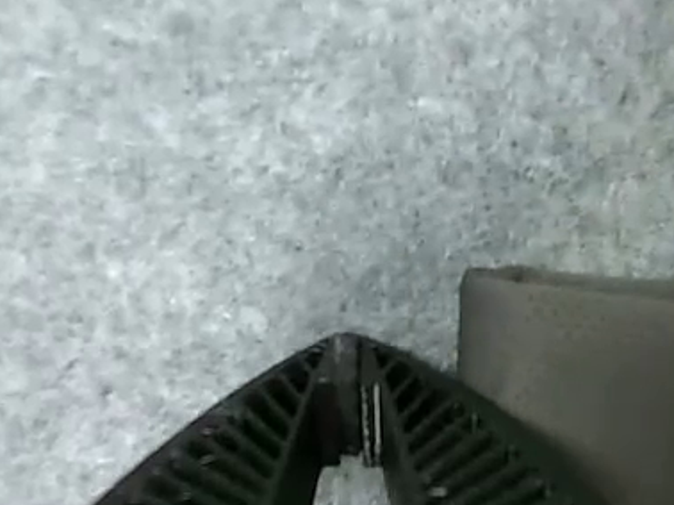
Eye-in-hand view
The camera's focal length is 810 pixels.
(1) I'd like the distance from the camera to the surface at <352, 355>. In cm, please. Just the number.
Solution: 11.9
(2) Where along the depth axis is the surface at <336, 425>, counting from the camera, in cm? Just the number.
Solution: 11.7
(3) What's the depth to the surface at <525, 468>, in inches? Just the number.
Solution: 3.8
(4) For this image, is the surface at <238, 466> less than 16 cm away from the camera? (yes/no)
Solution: Yes.
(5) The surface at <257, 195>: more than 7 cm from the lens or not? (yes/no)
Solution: Yes.
